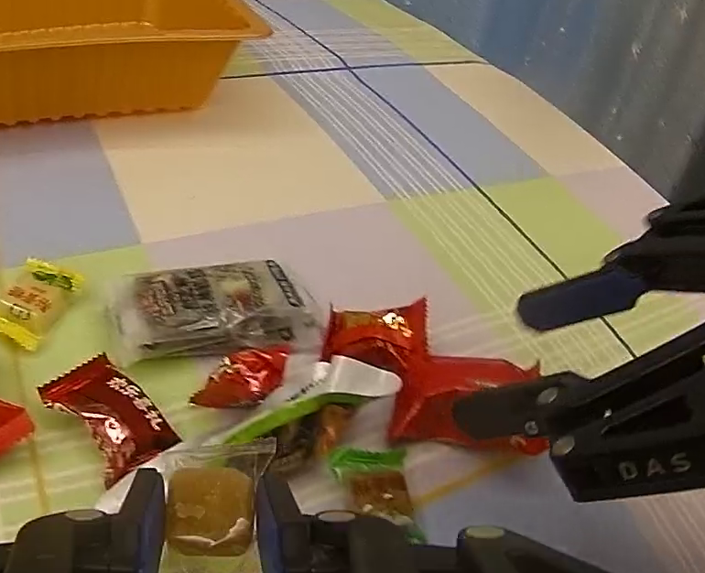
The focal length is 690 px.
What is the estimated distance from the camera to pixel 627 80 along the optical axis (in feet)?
3.80

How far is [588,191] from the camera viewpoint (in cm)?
47.6

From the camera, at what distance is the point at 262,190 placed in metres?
0.38

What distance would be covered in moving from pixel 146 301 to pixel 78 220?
93mm

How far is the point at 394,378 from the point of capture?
258 millimetres

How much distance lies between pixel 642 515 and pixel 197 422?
7.65 inches

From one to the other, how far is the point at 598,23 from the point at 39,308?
45.62 inches

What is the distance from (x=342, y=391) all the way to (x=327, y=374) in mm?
16

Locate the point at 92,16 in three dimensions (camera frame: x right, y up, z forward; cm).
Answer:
(-20.6, 22.8, 50.5)

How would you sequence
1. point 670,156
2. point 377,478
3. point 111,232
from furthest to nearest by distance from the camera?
point 670,156 > point 111,232 > point 377,478

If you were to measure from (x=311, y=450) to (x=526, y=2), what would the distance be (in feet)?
3.42

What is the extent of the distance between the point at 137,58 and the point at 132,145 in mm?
54

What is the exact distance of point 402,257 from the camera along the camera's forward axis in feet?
1.20

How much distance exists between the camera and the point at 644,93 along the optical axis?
1.16 metres

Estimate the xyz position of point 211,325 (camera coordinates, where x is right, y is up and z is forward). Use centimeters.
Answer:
(-5.6, -1.5, 26.7)

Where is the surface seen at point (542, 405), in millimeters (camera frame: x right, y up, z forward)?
(62, -37, 212)

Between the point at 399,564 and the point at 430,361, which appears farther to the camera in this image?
the point at 430,361

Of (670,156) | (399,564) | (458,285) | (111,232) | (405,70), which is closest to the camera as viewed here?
(399,564)

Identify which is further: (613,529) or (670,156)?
(670,156)

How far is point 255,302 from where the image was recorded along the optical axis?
11.08 inches

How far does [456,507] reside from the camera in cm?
25.2

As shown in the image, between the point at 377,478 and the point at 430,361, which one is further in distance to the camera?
the point at 430,361

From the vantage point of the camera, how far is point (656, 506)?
0.27m
